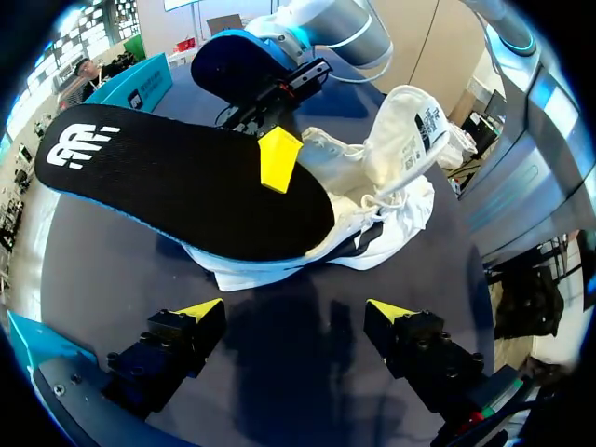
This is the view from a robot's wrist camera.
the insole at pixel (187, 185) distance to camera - 84mm
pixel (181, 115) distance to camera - 335mm
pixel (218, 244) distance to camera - 91mm
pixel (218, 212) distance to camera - 94mm
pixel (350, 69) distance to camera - 506mm
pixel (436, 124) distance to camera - 86mm
